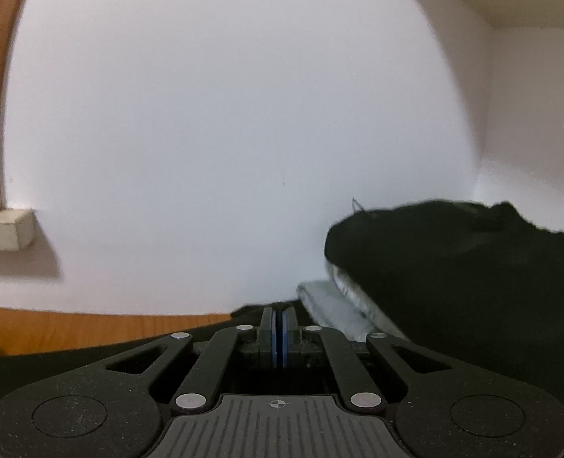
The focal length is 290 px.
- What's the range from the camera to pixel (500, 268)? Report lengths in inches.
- 7.2in
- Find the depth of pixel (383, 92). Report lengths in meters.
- 0.290m
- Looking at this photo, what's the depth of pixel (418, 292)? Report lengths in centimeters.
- 19.0cm
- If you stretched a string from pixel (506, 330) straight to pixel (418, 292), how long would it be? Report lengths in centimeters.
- 7.1cm
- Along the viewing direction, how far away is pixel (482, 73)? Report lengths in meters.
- 0.330m
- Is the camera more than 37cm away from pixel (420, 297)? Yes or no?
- no
